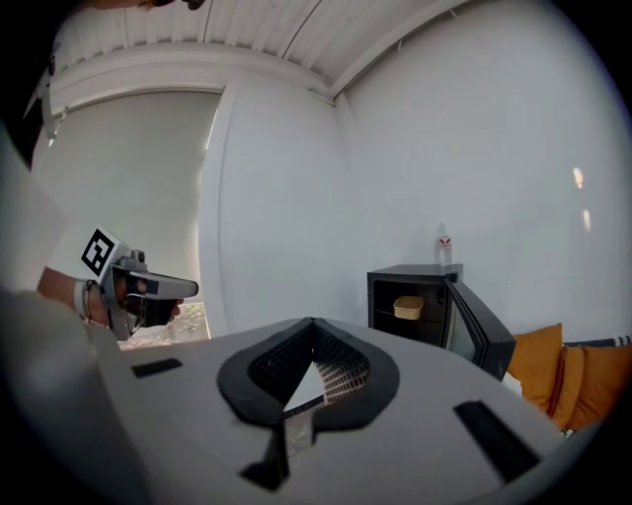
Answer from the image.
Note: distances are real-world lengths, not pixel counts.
Question: What distance separates the point at (228, 196) from the point at (436, 335)? Tell me briefly.
Answer: Approximately 114.8 cm.

Question: Next, the distance between the point at (269, 261) and the point at (433, 144). Tell me briefly.
Answer: 116.6 cm

Question: Tell me whether the point at (436, 335) is closer to the camera than the point at (433, 144).
Answer: Yes.

Question: Estimate the distance between the camera and the point at (261, 260). Tell me briefly.
Answer: Looks like 75.5 cm.

Question: Which is the more distant of the point at (253, 133) and the point at (450, 217)? Answer in a sentence.
Answer: That would be the point at (253, 133).

Question: If I'm looking through this camera, how far away is the point at (228, 196)? Tell me briefly.
Answer: Depth: 68.4 cm.

Question: Depth of the point at (269, 261) from the viewer? Tell me briefly.
Answer: Roughly 77.6 cm.

